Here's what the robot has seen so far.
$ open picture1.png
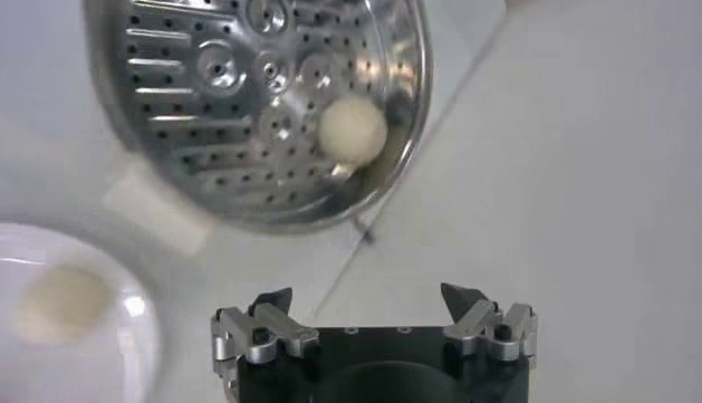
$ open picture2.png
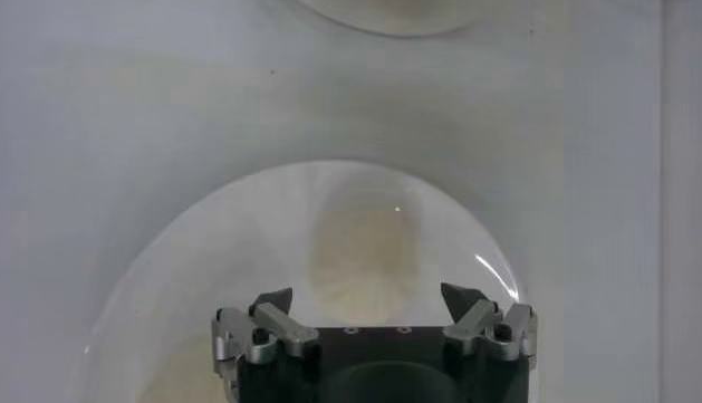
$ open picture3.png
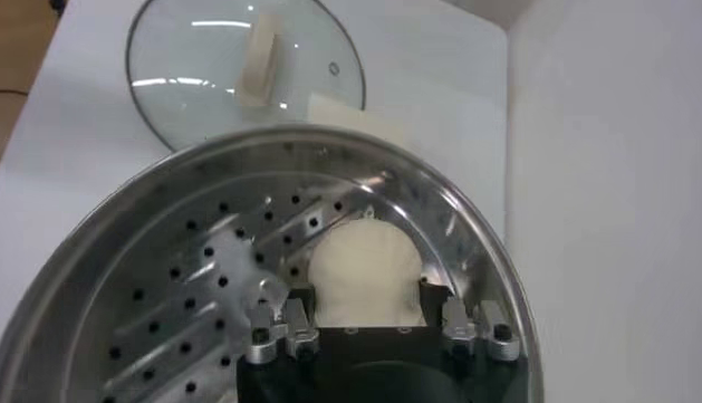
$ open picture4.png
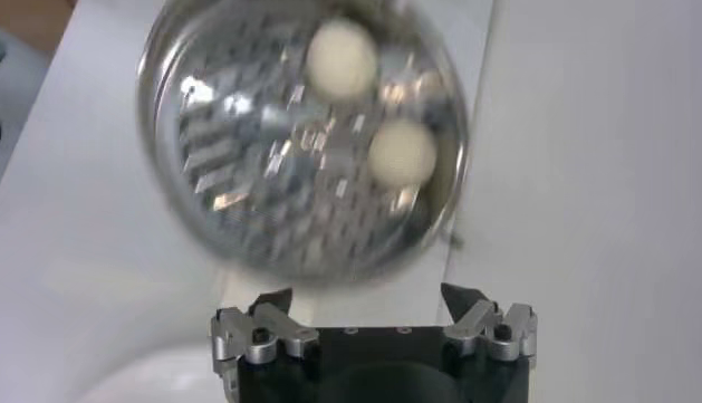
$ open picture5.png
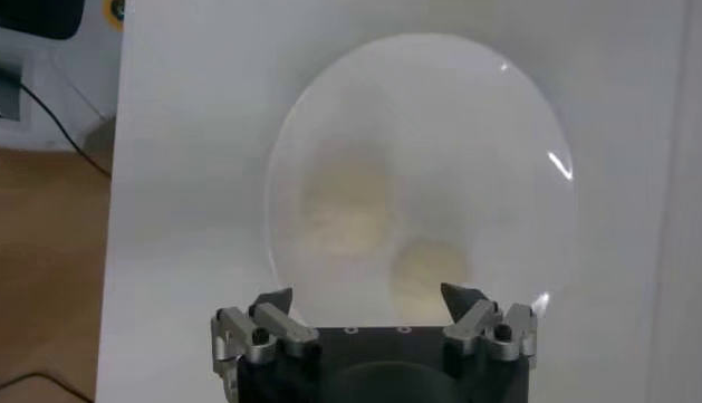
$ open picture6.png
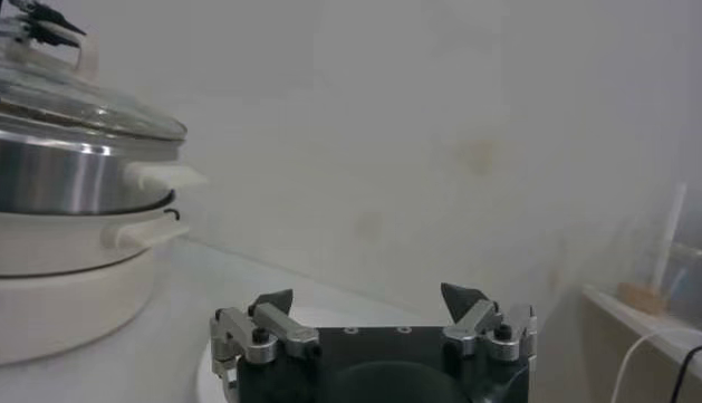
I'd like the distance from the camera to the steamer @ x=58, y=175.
~29.7 cm
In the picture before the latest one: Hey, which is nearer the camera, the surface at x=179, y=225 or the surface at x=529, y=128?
the surface at x=179, y=225
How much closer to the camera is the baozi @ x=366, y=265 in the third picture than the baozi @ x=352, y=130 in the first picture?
14.1 cm
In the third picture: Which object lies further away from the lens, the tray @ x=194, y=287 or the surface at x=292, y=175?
the surface at x=292, y=175
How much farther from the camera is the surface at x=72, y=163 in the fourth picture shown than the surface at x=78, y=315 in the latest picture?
8.1 cm
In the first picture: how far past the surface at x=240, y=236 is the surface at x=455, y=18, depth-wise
~17.3 cm
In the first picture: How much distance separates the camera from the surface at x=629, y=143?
~44.1 cm
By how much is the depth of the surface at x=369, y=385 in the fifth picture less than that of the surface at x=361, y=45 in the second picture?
16.1 cm
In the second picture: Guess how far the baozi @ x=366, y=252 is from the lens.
~27.0 cm
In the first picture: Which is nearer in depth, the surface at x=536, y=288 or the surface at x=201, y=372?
the surface at x=536, y=288
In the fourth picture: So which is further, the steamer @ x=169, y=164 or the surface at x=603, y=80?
the surface at x=603, y=80
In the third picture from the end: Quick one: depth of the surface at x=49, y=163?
~42.1 cm
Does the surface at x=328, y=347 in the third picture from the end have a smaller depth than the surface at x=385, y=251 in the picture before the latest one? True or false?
true
